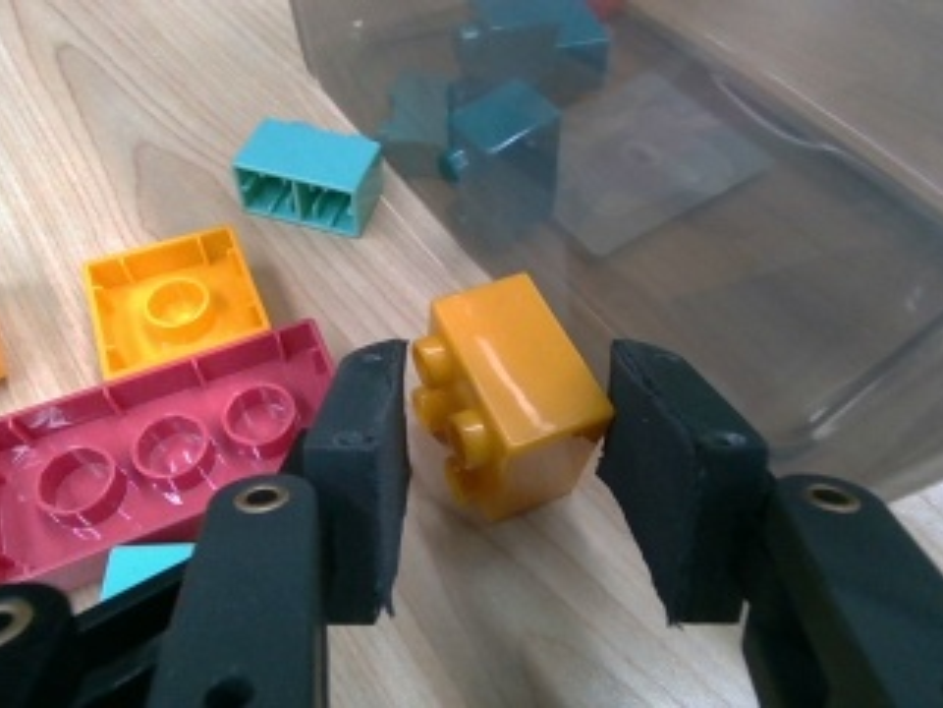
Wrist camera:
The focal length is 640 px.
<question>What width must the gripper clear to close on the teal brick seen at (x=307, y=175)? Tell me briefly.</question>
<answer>Close to 0.9 inches.</answer>
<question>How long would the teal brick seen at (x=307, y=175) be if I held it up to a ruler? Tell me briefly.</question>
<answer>close to 1.4 inches</answer>
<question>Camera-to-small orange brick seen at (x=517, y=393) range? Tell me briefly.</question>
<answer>Somewhere near 3.4 inches.</answer>
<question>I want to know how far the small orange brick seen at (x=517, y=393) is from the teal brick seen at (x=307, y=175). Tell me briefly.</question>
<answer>Straight line: 3.5 inches.</answer>
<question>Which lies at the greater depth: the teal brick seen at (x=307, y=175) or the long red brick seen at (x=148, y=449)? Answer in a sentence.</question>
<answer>The teal brick is the more distant one.</answer>
